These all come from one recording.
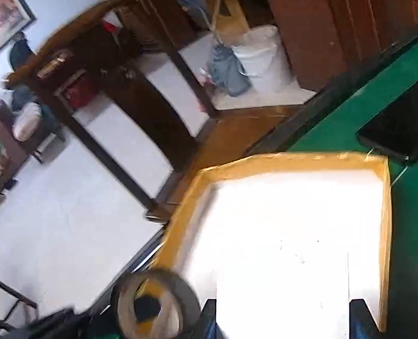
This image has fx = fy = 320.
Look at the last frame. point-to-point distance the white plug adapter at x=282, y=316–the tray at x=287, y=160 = 0.19 m
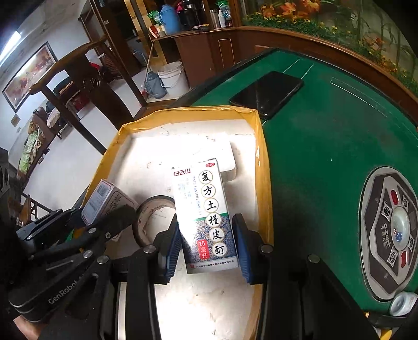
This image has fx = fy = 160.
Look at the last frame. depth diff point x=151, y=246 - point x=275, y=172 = -0.09 m
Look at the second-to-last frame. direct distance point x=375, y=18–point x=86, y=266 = 1.94 m
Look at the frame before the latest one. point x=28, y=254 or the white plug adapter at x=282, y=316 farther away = Point x=28, y=254
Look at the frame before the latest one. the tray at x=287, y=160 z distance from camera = 0.27 m
